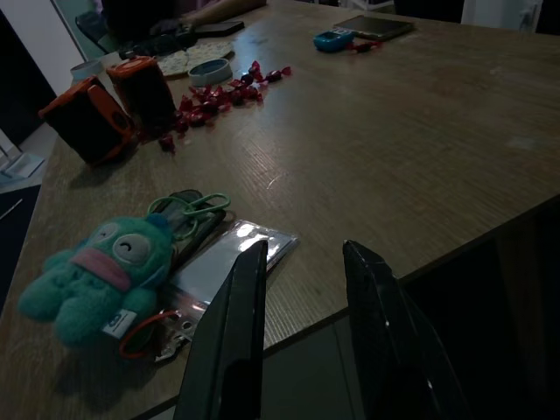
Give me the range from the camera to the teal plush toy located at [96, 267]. About 224 mm
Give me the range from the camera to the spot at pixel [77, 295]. About 214 mm
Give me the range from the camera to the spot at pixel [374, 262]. About 94 mm
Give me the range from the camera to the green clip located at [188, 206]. About 313 mm
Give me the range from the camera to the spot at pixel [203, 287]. About 249 mm
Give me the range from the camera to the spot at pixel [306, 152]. About 371 mm
